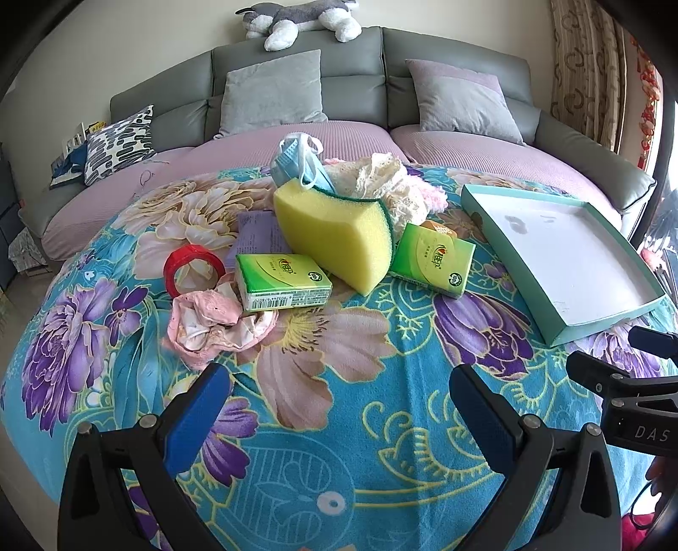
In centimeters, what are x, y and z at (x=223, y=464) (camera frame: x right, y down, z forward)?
(-6.6, 10.1, 11.7)

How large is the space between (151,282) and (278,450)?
0.218 meters

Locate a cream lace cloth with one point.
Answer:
[381,178]

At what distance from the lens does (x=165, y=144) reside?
0.865 meters

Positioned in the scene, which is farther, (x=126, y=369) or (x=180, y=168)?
(x=180, y=168)

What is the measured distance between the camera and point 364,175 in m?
0.203

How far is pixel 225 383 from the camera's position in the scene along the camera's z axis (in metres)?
0.104

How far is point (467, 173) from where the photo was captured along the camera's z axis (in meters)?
0.404

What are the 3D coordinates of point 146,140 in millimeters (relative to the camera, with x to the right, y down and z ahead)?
(-874, -693, 796)

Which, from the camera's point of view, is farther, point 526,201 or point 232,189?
point 232,189

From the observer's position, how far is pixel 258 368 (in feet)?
0.539

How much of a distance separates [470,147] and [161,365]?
2.463 ft

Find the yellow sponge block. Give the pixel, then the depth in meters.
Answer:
(339,241), 0.171 meters

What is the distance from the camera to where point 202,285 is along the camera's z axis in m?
0.227

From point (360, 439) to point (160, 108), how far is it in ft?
4.927

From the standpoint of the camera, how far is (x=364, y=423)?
137mm

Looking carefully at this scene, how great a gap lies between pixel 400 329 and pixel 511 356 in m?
0.091

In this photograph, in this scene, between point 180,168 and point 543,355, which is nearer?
point 543,355

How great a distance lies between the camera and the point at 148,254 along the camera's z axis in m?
0.260
